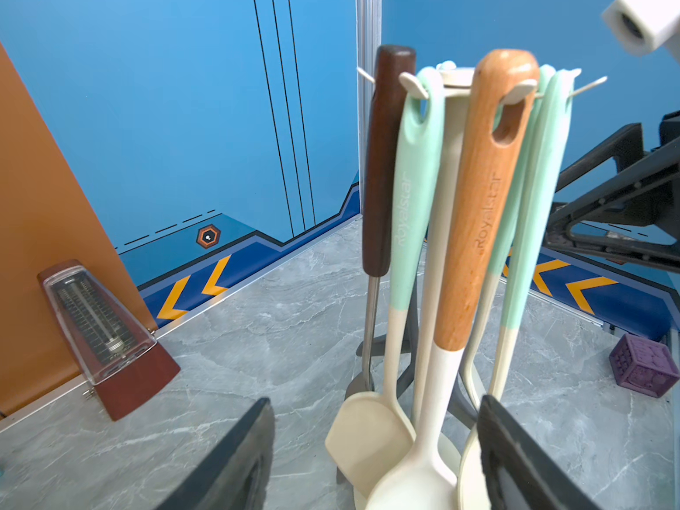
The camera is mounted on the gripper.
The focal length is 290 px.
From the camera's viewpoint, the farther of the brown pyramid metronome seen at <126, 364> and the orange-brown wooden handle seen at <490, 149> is the brown pyramid metronome.
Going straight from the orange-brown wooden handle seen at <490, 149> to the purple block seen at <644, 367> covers 516 millimetres.
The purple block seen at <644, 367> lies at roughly 429 millimetres from the camera.
